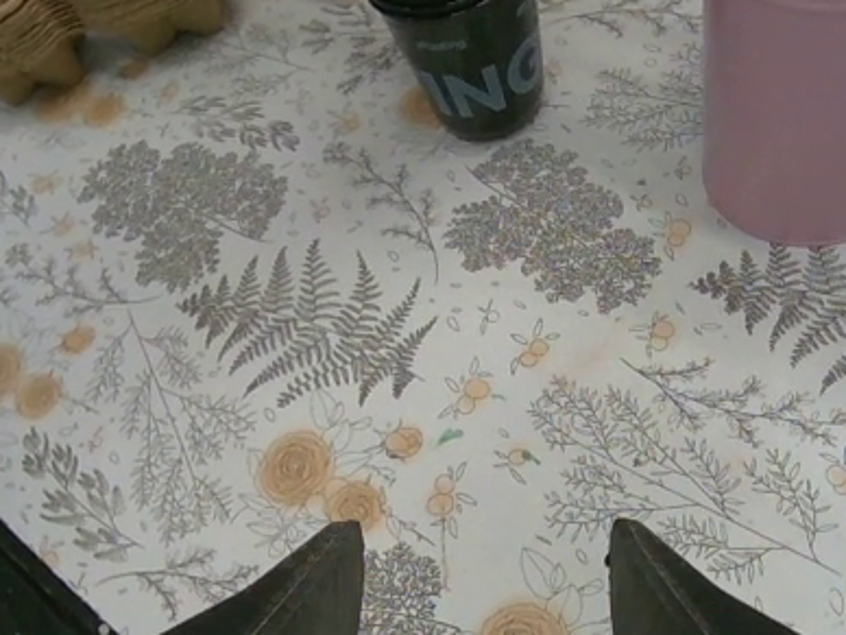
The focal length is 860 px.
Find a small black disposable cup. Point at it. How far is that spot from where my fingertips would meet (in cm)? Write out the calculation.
Where the fingertips would meet: pixel (483, 541), depth ≈ 14.9 cm
Small black disposable cup: pixel (478, 60), depth ≈ 42.8 cm
Ahead = object depth − fingertip depth = 42.8 − 14.9 = 27.9 cm
Right of the fingertips ≈ -0.5 cm
Down from the fingertips ≈ -20.5 cm
Total distance = √(ahead² + right² + down²) = √(27.9² + (-0.5)² + (-20.5)²) = 34.6 cm
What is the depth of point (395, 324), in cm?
45.0
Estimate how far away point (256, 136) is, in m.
0.535
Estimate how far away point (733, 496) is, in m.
0.371
